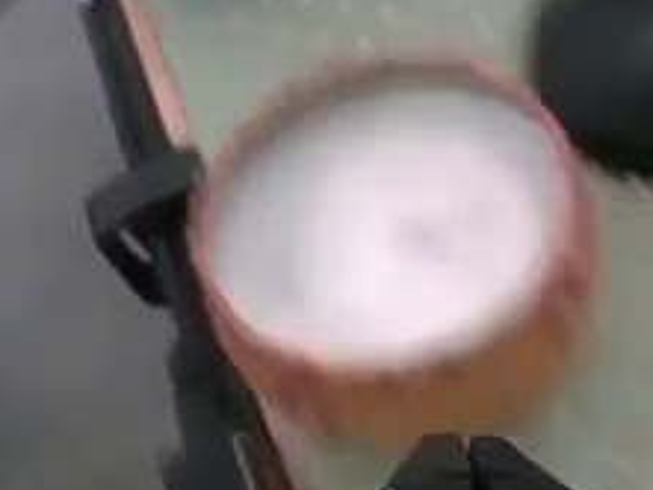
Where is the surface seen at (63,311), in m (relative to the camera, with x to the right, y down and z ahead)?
(-0.400, 0.104, 1.480)

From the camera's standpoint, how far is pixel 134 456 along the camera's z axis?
1303 millimetres

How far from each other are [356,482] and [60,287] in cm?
141.8

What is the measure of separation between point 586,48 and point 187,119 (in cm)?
8.7

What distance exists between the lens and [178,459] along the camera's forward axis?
0.916ft

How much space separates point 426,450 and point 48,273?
1501mm

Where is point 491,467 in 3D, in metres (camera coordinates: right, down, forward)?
(0.016, 0.022, 0.091)

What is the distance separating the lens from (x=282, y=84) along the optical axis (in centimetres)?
20.7

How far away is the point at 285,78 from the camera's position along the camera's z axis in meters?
0.208

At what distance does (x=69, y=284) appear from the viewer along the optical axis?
1503mm

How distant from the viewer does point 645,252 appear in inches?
6.41

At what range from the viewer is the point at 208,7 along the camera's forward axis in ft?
0.744

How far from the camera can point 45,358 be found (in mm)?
1438

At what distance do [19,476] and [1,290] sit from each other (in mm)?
331

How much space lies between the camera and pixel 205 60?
21.7 centimetres

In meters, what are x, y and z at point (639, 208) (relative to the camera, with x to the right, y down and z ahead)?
(0.056, -0.006, 0.168)
